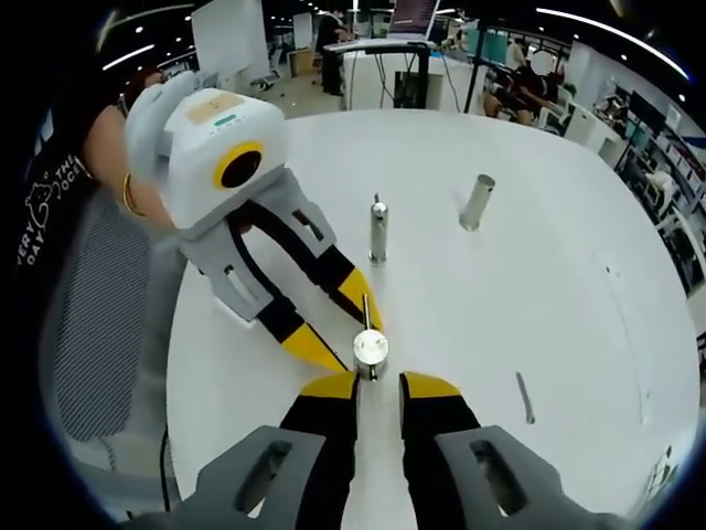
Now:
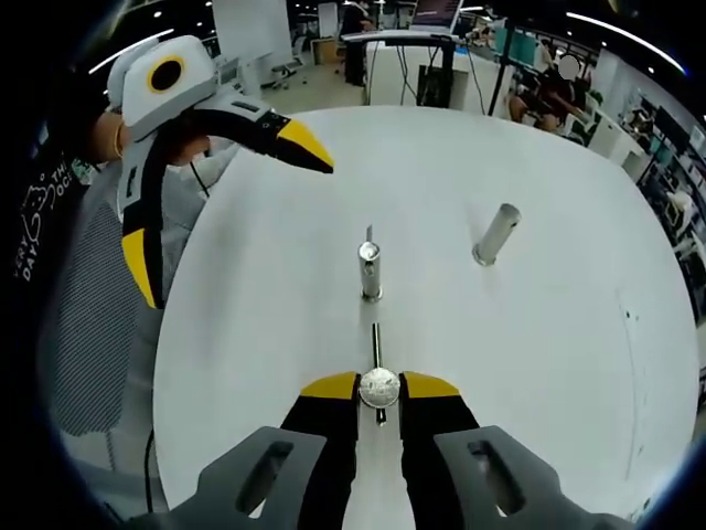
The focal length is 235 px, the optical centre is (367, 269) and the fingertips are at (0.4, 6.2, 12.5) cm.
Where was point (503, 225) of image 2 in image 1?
[482, 192]
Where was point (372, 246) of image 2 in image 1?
[381, 205]
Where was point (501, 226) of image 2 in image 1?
[480, 193]
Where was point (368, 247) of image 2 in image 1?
[379, 205]
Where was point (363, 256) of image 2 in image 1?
[375, 212]
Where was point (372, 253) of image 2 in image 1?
[382, 209]
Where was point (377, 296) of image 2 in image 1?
[384, 256]
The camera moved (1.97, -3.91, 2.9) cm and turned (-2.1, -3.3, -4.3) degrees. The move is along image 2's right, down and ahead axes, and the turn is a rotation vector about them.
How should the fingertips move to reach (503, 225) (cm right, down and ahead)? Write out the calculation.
Same point in image 1: (482, 192)
Lens distortion: too large to triangulate
Depth by eye ≈ 16.4 cm
Right of the camera ≈ 10.9 cm
Down from the camera ≈ -3.5 cm
From the fingertips = (right, down, depth) - fingertips = (10.9, -3.5, 16.4) - (0.4, 6.2, 12.5) = (10.5, -9.7, 3.9) cm
If I closed now, would that point be between the fingertips? no
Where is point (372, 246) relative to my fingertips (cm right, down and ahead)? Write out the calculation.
Same point in image 1: (381, 205)
Lens distortion: small
With the camera's turn undone = (381, 205) rotated by (2.1, 3.3, 4.3) degrees = (400, 197)
Parallax in y = 197 - 246 = -49 px
Pixels from centre = 197 - 269 = -72 px
Depth = (focal length · move down - pixels from centre · move ahead) / parallax = (235 · (-3.91) - (-72) · 2.9) / (-49) = (-918.85 - (-208.8)) / (-49) = -710.05 / (-49) = 14.5 cm
Right of the camera = (x - centre x) · depth / focal length = (372 - 367) · 14.5 / 235 = 0.3 cm
Down from the camera = (y - centre y) · depth / focal length = (246 - 269) · 14.5 / 235 = -1.4 cm
From the fingertips = (right, down, depth) - fingertips = (0.3, -1.4, 14.5) - (0.4, 6.2, 12.5) = (-0.1, -7.6, 2.0) cm
If I closed now, would that point be between the fingertips? no
